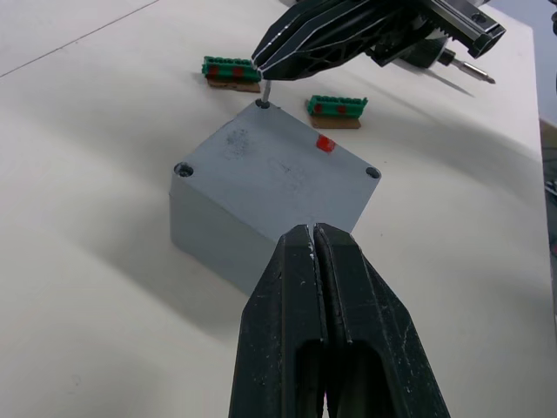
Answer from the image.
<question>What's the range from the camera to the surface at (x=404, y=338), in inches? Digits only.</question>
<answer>2.3</answer>
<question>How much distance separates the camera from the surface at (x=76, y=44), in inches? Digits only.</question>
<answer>9.1</answer>
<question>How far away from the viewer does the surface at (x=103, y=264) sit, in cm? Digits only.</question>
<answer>15.0</answer>
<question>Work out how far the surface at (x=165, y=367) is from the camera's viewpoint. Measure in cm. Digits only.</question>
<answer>13.4</answer>
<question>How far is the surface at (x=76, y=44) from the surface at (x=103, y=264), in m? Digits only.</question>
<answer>0.170</answer>
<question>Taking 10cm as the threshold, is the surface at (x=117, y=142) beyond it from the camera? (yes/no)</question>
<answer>Yes</answer>
